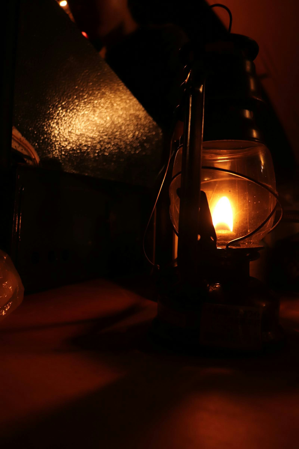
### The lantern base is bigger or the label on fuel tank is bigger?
The lantern base.

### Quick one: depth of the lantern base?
Approx. 12.8 in.

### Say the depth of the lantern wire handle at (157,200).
Approx. 15.4 in.

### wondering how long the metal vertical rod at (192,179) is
Approx. 6.1 in.

